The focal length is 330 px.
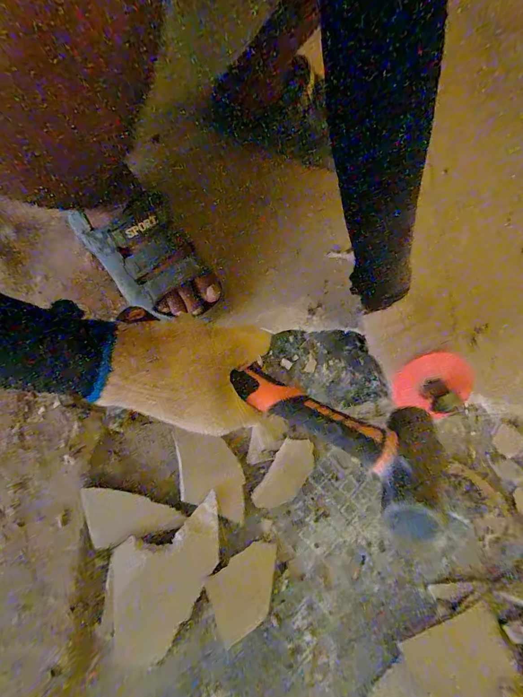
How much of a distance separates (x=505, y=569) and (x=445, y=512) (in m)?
0.079

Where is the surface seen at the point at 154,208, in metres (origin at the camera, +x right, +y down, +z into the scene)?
(-0.123, -0.160, 0.384)

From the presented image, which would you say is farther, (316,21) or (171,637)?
(171,637)

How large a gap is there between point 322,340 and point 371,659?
364 mm

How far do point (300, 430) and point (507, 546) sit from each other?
0.266 m

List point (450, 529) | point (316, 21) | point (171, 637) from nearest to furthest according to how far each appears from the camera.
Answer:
point (316, 21) → point (171, 637) → point (450, 529)

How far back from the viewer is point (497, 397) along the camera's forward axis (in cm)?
41.9

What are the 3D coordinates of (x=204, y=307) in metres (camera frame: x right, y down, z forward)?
(-0.073, -0.053, 0.429)

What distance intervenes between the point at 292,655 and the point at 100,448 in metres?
0.315

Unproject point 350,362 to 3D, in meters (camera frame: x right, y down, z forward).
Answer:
(0.119, 0.019, 0.445)

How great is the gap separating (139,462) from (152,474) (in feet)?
0.069

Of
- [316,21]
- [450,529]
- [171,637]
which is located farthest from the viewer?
[450,529]

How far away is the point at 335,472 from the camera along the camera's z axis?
41.2 cm

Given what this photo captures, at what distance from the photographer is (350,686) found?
1.186ft

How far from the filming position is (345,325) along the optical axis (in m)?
0.449

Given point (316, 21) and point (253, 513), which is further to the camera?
point (253, 513)

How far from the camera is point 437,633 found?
365mm

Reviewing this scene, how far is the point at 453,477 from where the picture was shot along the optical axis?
1.337 feet

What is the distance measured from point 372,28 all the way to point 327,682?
0.621 metres

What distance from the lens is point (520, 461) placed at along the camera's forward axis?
0.411 m

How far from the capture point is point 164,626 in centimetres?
35.2

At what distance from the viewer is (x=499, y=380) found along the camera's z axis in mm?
414

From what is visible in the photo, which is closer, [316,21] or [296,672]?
[316,21]
